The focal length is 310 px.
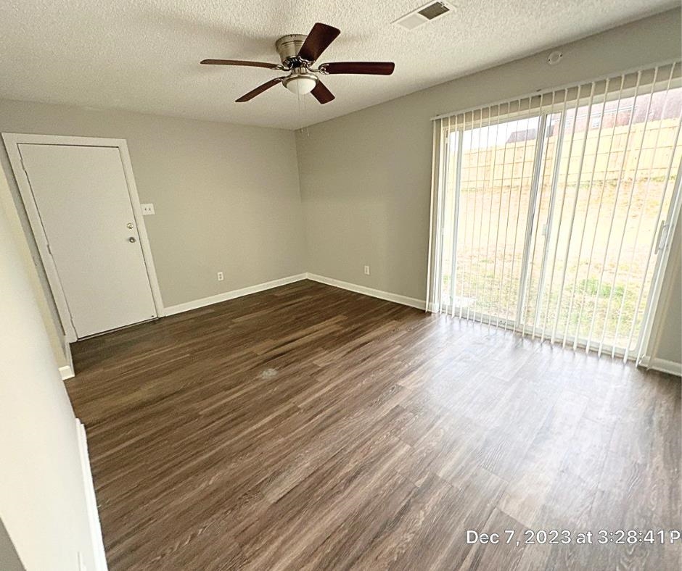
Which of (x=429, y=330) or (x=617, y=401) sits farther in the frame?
(x=429, y=330)

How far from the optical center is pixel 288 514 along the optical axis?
1.42 metres

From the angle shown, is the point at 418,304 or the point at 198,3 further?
the point at 418,304

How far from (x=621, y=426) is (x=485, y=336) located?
1241 millimetres

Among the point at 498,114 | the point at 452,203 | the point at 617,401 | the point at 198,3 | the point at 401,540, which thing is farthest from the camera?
the point at 452,203

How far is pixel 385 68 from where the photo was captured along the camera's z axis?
1913 mm

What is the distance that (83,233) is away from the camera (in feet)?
10.8

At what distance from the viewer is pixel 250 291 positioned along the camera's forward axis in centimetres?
468

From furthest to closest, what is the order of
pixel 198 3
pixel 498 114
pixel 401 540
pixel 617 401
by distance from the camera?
pixel 498 114 → pixel 617 401 → pixel 198 3 → pixel 401 540

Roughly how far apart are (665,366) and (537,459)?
61.0 inches

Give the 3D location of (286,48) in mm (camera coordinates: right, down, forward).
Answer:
(-357, -1551, 2000)

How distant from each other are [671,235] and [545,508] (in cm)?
205

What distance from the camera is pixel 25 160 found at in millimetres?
2908

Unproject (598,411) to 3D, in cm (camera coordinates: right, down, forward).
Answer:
(163, 80, 194)

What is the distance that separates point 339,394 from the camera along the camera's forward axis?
223 centimetres

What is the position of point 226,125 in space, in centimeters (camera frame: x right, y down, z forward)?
(-150, -210, 403)

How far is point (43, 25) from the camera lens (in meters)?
1.71

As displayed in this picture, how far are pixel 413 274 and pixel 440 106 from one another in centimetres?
181

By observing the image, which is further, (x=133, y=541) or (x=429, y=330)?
(x=429, y=330)

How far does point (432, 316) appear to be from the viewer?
3518 millimetres

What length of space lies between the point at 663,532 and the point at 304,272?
15.3ft

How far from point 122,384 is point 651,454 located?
3536 millimetres

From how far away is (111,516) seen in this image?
144 cm
